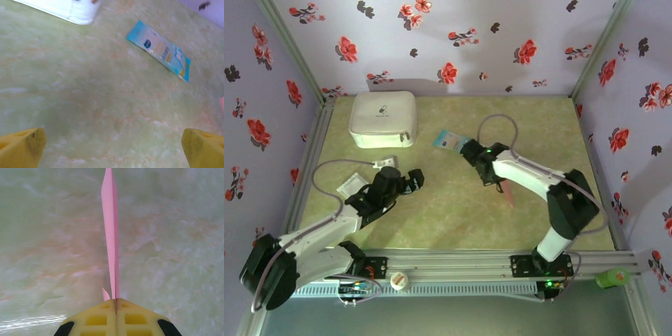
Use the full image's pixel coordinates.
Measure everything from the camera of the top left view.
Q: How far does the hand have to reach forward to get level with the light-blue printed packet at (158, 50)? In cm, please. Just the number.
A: 23.9
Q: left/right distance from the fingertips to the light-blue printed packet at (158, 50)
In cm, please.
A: 10.0 to the right
